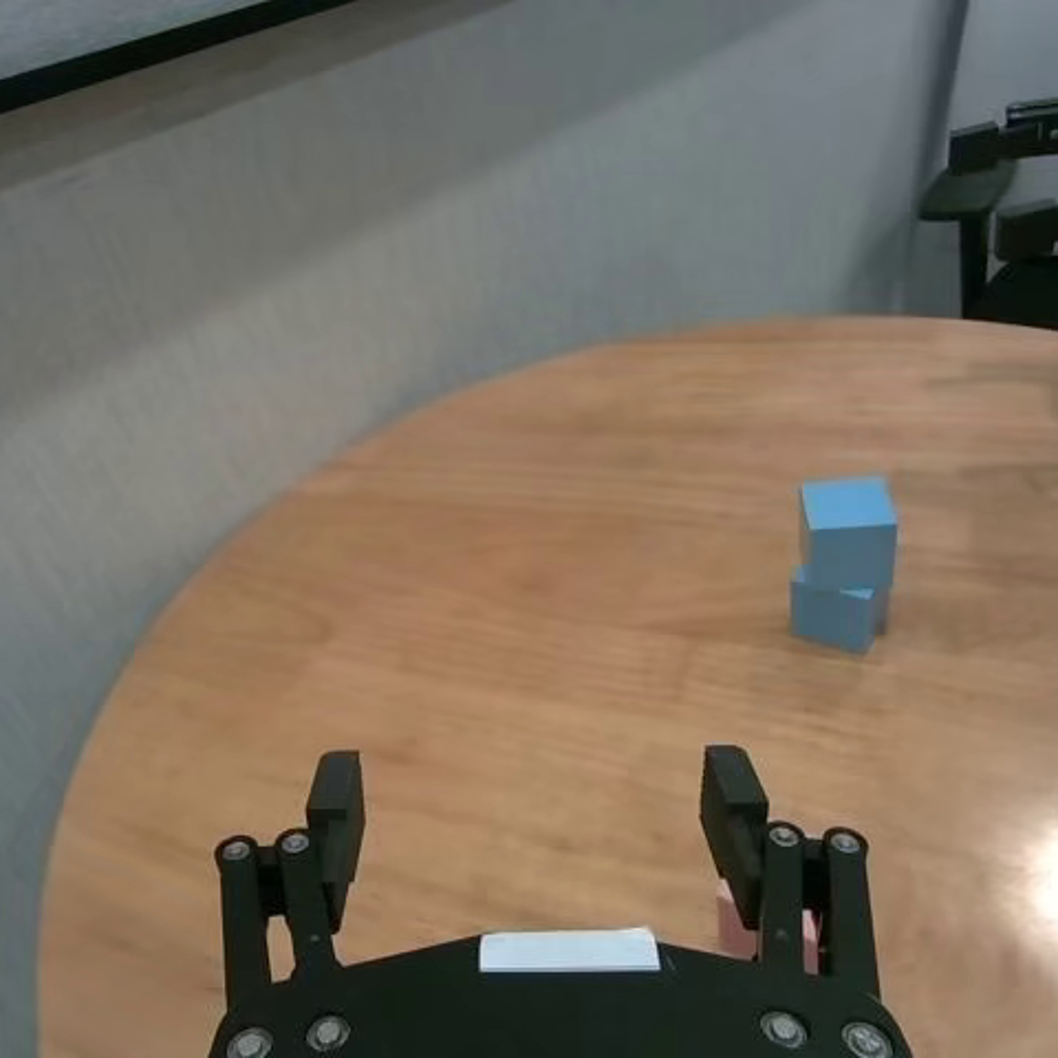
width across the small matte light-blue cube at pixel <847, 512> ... 31 mm.
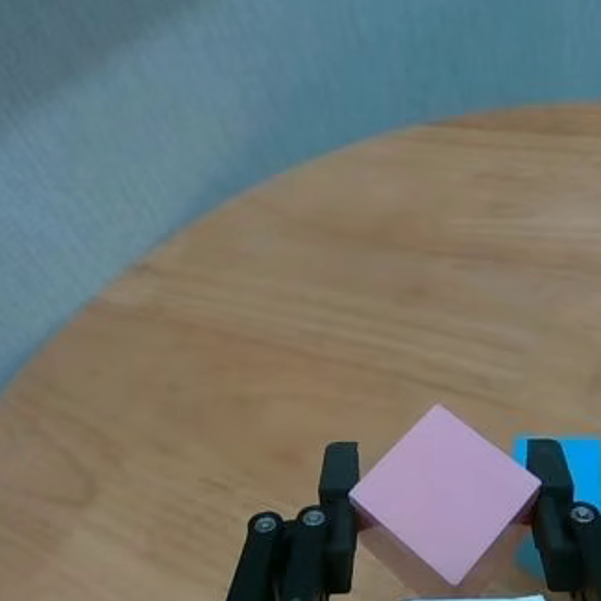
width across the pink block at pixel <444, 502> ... 32 mm.
